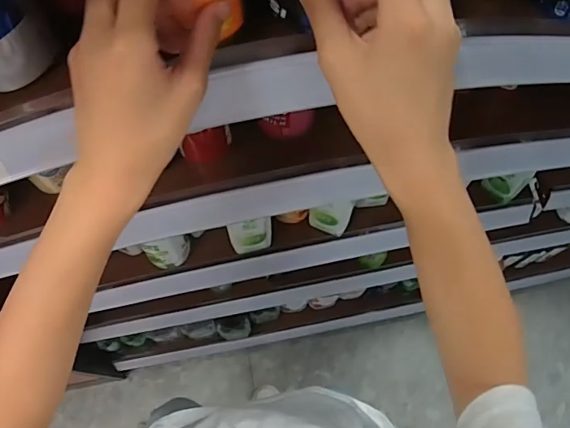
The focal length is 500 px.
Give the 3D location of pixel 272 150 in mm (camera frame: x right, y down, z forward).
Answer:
(-11, -65, 516)

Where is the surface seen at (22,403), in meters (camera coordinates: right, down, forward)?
(-0.165, 0.119, 0.271)

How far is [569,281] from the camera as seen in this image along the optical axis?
1344mm

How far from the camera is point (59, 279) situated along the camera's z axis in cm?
26.5

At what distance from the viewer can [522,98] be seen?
0.540 meters

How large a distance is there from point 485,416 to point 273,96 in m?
0.263

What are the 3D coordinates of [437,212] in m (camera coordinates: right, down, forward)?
(0.085, -0.003, 0.271)

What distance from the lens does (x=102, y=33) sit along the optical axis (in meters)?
0.231

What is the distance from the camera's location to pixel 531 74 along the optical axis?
359 mm

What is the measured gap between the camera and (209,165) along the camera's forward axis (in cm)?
51.8

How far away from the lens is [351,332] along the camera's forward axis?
1.429 m

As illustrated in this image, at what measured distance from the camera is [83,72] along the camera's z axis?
0.243 m

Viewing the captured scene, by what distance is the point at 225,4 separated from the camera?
27.6 centimetres
